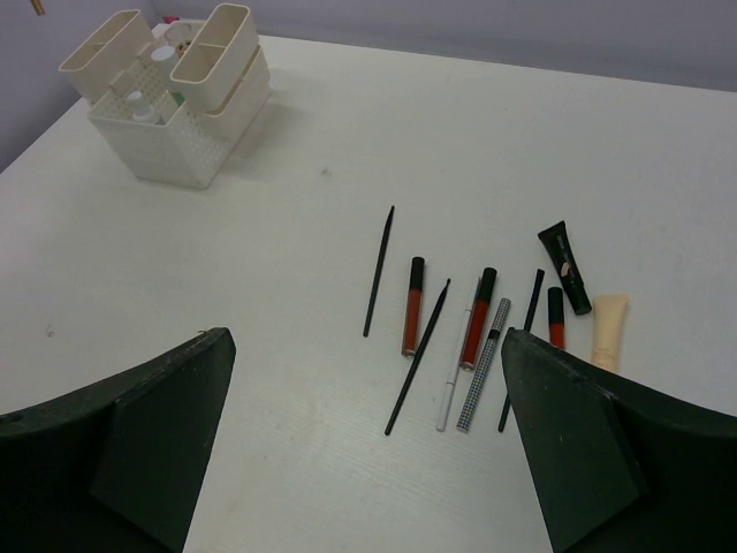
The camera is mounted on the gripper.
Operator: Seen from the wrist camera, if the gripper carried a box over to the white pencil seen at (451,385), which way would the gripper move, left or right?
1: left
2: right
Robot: 2
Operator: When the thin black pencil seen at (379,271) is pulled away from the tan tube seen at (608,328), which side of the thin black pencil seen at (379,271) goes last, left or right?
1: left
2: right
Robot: 2
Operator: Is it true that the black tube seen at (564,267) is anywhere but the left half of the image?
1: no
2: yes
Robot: 2
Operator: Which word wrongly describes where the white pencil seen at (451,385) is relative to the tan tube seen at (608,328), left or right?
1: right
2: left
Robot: 1
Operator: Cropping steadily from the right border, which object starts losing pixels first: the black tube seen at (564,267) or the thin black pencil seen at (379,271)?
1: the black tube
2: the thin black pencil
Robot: 1
